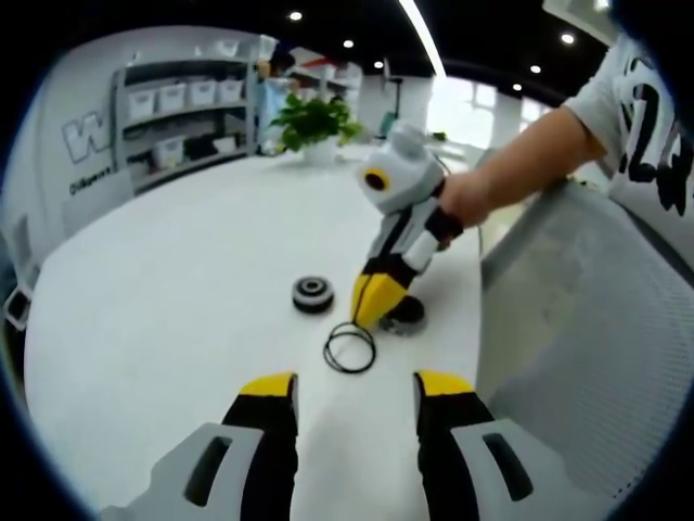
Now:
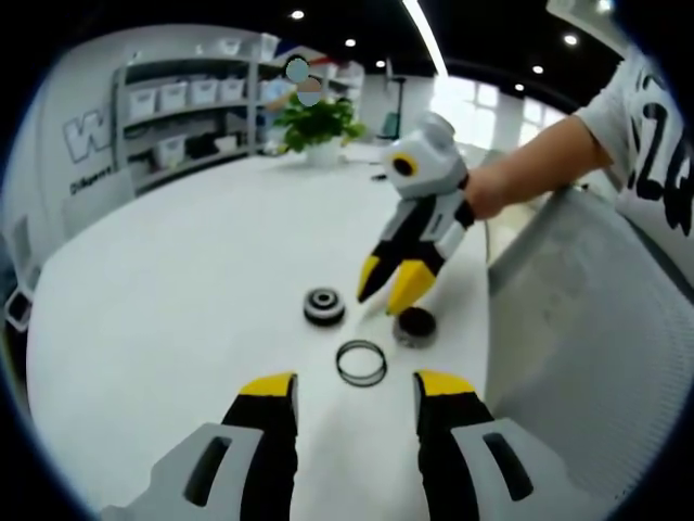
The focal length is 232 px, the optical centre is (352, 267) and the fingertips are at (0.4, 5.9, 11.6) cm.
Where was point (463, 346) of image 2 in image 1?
[453, 334]
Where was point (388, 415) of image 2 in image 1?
[379, 402]
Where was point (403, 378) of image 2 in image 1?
[394, 365]
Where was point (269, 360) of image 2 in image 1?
[264, 355]
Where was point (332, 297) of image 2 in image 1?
[320, 285]
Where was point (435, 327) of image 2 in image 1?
[424, 314]
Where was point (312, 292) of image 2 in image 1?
[301, 280]
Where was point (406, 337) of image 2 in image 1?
[394, 324]
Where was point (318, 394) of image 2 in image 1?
[315, 389]
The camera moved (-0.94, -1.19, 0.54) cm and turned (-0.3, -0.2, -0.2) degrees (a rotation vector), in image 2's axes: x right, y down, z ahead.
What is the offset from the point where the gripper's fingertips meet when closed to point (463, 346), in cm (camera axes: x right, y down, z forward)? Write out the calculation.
Match in image 1: (453, 334)
Lens distortion: too large to triangulate
Depth ≈ 20.6 cm
Right of the camera ≈ 11.3 cm
Down from the camera ≈ 8.1 cm
Offset = (right, down, depth) − fingertips = (11.3, 8.1, 20.6) − (0.4, 5.9, 11.6) = (10.9, 2.2, 9.0) cm
If I closed now, would that point be between the fingertips? no
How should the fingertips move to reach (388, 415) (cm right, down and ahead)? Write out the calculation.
Match in image 1: (379, 402)
Lens distortion: too large to triangulate
Depth ≈ 15.1 cm
Right of the camera ≈ 2.8 cm
Down from the camera ≈ 11.4 cm
Offset = (right, down, depth) − fingertips = (2.8, 11.4, 15.1) − (0.4, 5.9, 11.6) = (2.4, 5.5, 3.5) cm
If I closed now, would that point be between the fingertips? no
